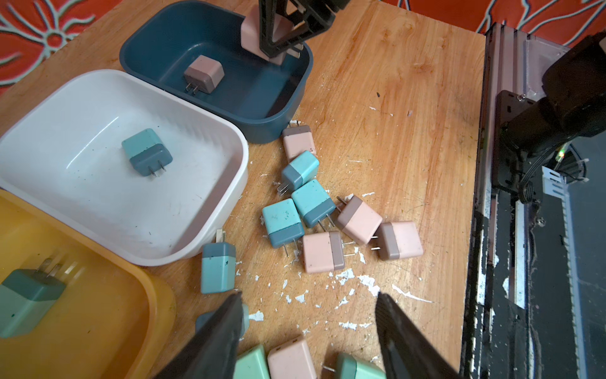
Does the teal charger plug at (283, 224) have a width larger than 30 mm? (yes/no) yes
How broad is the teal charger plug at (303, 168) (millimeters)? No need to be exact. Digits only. 30
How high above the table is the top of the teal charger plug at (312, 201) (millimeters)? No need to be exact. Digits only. 28
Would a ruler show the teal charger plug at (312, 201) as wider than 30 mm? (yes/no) yes
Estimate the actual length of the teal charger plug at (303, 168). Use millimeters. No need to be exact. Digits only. 62
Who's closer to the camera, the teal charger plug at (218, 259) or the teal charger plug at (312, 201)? teal charger plug at (218, 259)
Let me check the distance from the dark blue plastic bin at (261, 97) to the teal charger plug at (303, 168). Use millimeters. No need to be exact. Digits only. 159
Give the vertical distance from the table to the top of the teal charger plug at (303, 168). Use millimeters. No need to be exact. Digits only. 41
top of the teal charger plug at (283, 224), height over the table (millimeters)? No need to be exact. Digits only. 27
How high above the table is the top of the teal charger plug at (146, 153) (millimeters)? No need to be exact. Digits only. 30
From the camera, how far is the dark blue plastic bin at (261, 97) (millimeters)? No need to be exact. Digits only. 348
